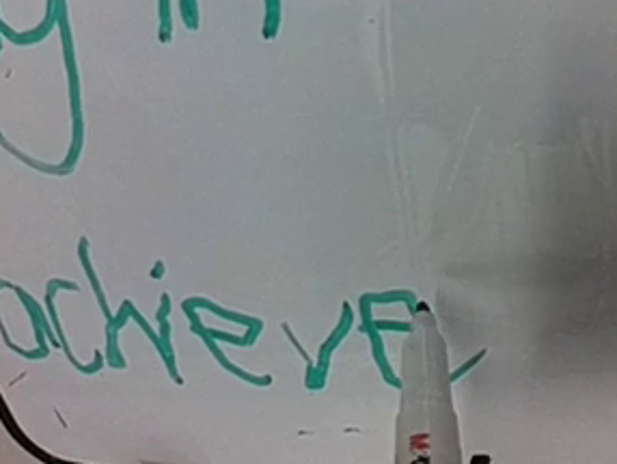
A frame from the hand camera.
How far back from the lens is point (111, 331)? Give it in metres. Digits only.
0.197
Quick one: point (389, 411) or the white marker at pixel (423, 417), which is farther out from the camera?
point (389, 411)
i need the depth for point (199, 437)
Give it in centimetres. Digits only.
20.9
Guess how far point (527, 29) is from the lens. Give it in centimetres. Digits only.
12.8
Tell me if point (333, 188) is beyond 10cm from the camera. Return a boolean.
true
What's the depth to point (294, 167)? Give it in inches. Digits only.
6.2
